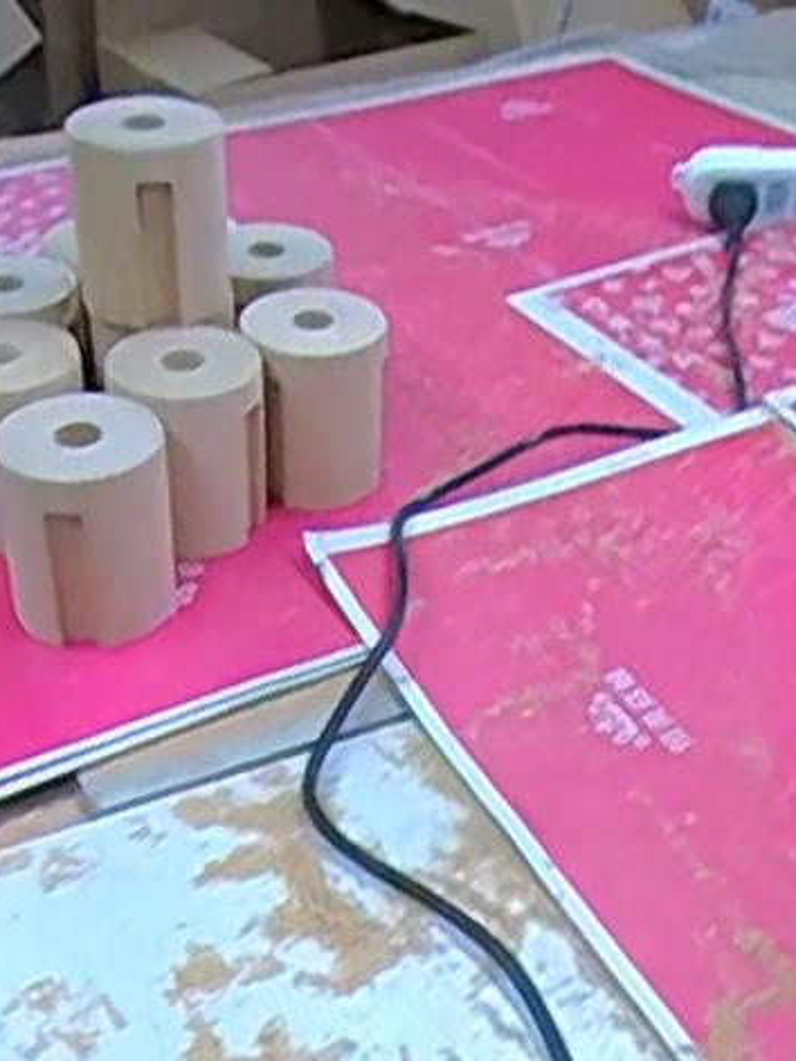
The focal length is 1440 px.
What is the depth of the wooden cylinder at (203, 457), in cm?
76.2
